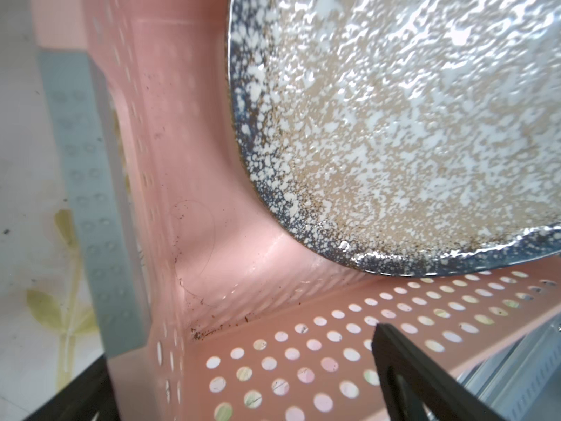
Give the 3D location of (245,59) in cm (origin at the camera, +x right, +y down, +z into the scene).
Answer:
(-1.6, -6.4, 10.5)

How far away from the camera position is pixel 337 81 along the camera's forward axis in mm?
123

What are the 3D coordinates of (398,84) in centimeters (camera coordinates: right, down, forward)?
(6.3, -6.3, 13.1)

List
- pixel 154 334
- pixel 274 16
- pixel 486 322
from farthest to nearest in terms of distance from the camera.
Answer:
pixel 486 322 → pixel 274 16 → pixel 154 334

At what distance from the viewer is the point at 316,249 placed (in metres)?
0.154

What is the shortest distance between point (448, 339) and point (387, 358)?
2.80 inches

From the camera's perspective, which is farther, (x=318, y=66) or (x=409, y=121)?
(x=409, y=121)

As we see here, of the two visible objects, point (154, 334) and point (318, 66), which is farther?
point (318, 66)

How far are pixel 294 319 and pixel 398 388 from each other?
8.3cm

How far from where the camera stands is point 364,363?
12.9cm

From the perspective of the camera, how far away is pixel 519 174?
165 millimetres

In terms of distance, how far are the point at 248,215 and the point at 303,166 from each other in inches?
1.92

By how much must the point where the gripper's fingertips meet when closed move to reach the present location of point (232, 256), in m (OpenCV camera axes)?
(-0.026, -0.019, 0.063)

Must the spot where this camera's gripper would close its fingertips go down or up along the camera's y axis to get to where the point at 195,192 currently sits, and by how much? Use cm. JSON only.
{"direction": "up", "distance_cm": 5.9}

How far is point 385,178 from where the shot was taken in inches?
6.14

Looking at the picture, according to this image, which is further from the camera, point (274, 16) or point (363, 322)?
point (363, 322)

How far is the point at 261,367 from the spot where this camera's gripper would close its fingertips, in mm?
48

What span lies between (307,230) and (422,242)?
0.286 ft

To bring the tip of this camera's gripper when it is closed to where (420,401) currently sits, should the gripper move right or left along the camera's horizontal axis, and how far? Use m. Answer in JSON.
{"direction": "right", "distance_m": 0.050}

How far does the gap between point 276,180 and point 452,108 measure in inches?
4.29

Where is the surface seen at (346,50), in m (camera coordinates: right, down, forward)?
(0.032, -0.074, 0.118)

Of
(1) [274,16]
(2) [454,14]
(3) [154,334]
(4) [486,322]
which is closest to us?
(3) [154,334]

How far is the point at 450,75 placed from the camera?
13.5 centimetres

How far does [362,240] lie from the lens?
6.45 inches

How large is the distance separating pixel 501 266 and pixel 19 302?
0.304 metres

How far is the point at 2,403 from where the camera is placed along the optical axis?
0.390 ft

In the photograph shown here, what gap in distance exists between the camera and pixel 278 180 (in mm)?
135
